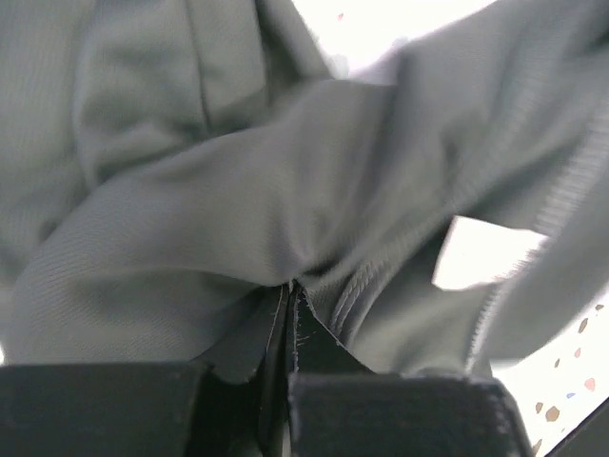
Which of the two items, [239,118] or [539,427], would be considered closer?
[239,118]

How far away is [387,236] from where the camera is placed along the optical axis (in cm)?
13.4

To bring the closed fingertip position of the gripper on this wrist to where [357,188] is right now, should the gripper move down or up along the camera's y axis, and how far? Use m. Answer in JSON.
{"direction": "up", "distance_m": 0.039}

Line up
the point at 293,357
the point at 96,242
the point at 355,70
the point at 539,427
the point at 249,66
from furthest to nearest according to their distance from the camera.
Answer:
1. the point at 539,427
2. the point at 355,70
3. the point at 249,66
4. the point at 96,242
5. the point at 293,357

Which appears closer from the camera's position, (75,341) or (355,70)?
(75,341)

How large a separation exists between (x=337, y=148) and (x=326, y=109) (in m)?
0.014

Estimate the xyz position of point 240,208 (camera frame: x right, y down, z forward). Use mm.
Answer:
(-22, -7, 115)

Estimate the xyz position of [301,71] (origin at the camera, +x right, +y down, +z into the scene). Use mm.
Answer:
(-4, -59, 136)

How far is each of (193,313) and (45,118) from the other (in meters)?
0.076

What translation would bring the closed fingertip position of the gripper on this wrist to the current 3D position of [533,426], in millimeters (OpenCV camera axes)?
(175, 121, 126)

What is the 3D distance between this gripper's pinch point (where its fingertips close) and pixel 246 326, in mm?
50

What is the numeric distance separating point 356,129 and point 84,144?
8.9 centimetres

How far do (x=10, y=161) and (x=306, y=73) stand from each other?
0.331ft

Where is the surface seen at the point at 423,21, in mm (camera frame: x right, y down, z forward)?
(49, -91, 160)

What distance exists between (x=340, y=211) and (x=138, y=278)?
0.068 meters

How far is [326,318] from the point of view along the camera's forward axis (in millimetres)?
138

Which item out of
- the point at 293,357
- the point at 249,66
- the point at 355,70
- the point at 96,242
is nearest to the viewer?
the point at 293,357

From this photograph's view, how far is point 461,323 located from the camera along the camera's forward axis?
0.156 m

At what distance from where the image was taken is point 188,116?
0.405 feet

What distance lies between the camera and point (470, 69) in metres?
0.131

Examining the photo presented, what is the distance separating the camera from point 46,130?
11.4cm

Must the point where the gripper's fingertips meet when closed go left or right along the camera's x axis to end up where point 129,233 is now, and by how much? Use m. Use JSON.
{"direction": "left", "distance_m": 0.044}

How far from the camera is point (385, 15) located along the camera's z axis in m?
0.153

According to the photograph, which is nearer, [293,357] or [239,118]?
[293,357]

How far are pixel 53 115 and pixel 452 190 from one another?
0.439 ft

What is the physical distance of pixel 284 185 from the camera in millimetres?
119

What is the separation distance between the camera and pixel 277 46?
133mm
